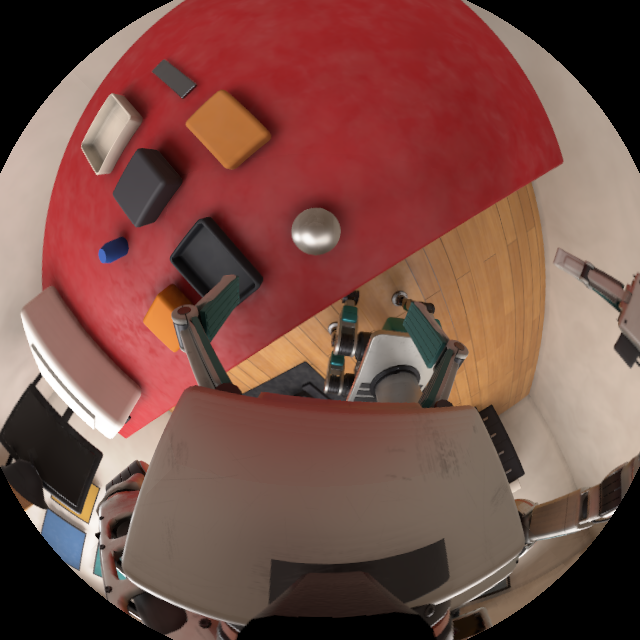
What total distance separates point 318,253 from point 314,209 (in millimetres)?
56

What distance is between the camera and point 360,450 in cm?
4.2

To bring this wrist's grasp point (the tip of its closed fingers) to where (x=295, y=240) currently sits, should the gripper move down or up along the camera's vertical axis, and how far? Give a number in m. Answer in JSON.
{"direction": "up", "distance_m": 0.081}

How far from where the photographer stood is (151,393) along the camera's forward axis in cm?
49.0

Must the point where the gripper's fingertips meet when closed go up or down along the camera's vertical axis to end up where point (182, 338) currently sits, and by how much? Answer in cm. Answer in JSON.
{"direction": "down", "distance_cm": 2.6}

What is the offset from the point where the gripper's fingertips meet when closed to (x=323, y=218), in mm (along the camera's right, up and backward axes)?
(-1, 102, -56)

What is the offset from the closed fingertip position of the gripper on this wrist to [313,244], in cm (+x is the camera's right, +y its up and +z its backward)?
(-1.3, 7.4, -7.1)

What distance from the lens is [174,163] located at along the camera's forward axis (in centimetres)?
19.7

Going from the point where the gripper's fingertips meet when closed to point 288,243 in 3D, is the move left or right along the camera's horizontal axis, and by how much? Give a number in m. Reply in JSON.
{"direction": "left", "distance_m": 0.048}

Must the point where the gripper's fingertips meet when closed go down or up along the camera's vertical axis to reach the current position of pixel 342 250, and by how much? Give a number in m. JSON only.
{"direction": "up", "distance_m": 0.079}

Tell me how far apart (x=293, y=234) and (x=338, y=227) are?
5.5 cm

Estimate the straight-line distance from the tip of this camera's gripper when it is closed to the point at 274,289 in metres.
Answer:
0.16

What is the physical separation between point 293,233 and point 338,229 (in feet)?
0.18

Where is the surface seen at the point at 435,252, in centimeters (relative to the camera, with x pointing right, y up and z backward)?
(63.3, 37.0, -100.3)

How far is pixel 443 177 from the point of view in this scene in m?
0.21

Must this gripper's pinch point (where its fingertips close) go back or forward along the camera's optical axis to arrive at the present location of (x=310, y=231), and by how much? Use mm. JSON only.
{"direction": "forward", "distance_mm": 62}

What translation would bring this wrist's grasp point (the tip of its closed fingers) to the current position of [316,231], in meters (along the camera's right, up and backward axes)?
(-0.009, 0.087, -0.062)

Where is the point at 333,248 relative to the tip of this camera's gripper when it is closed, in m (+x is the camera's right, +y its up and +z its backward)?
(0.013, 0.081, -0.107)

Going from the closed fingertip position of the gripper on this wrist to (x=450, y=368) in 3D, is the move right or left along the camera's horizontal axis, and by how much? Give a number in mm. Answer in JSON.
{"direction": "right", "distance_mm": 67}

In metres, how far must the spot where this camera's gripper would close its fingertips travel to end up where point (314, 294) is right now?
0.15
